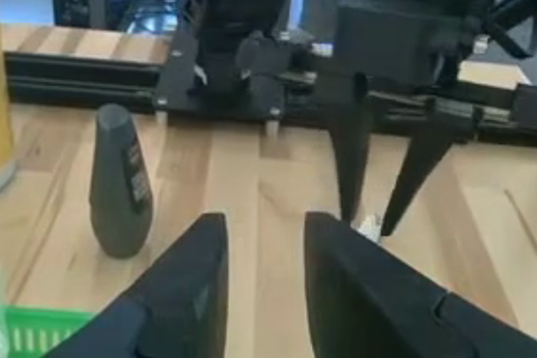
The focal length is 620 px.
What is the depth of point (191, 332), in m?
0.064
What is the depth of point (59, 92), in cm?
62.0
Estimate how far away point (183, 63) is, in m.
0.662
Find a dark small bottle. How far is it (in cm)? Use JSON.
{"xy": [122, 198], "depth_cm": 41.3}
